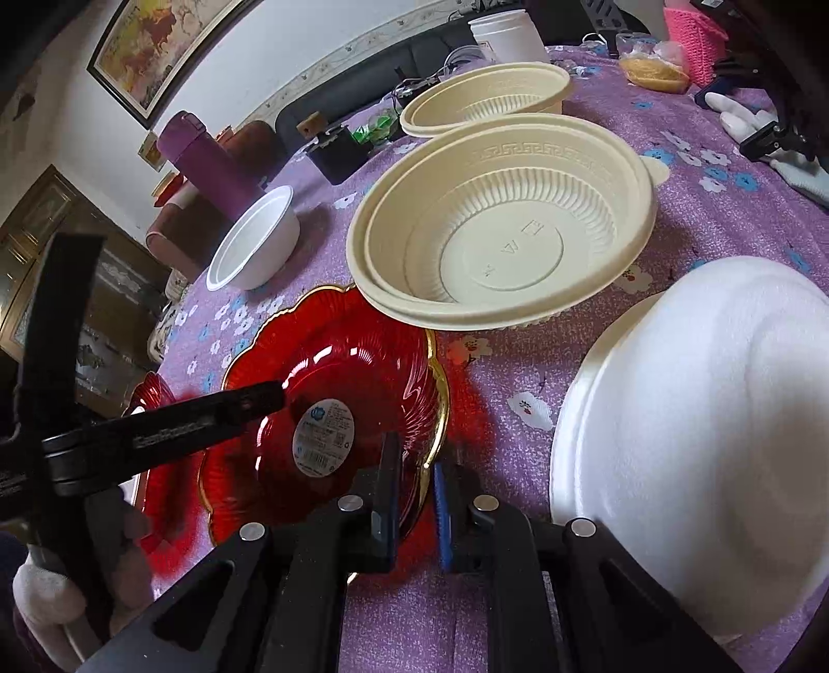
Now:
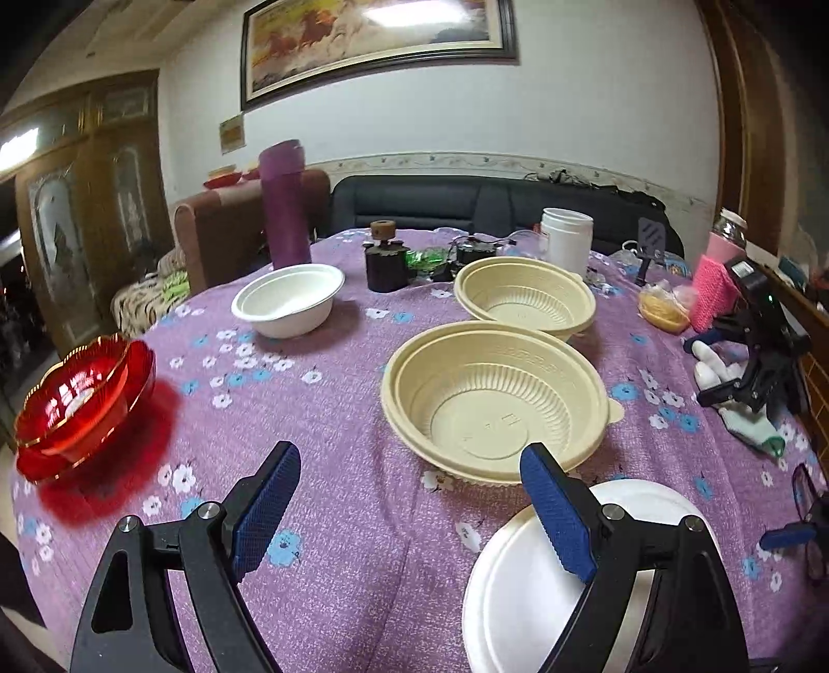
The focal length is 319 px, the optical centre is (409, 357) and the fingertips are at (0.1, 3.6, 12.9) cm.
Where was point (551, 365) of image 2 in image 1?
[550, 146]
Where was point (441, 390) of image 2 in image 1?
[434, 236]
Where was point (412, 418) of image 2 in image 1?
[410, 284]
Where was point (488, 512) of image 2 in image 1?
[547, 366]
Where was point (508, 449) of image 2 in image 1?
[545, 265]
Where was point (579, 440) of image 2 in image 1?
[627, 220]
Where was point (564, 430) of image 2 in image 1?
[603, 217]
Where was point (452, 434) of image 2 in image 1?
[469, 277]
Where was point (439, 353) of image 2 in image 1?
[407, 196]
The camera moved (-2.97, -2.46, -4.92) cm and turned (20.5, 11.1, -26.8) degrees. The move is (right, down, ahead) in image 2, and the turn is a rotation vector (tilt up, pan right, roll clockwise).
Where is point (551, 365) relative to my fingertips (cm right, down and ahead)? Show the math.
In image 1: (550, 146)
Lens distortion: too large to triangulate
Estimated depth: about 21.9 cm
Right of the camera: about 10.5 cm
Down from the camera: about 0.6 cm
Offset = (right, down, depth) - fingertips = (10.5, 0.6, 21.9) - (0.1, 3.6, 12.9) = (10.4, -3.0, 9.0) cm
Between the fingers? no
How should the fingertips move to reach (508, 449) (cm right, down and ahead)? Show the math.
In image 1: (545, 265)
Lens distortion: too large to triangulate
Estimated depth: about 19.4 cm
Right of the camera: about 6.5 cm
Down from the camera: about 6.0 cm
Offset = (right, down, depth) - fingertips = (6.5, 6.0, 19.4) - (0.1, 3.6, 12.9) = (6.4, 2.4, 6.5) cm
Between the fingers? no
